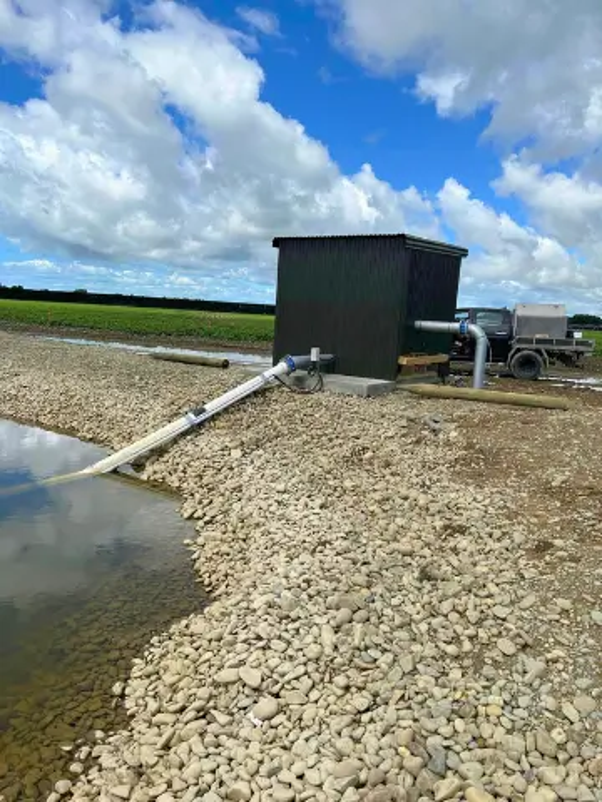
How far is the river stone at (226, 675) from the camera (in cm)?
537.5
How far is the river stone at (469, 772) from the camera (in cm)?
426.4
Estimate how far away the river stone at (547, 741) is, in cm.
448.0
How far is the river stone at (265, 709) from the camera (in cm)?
495.3
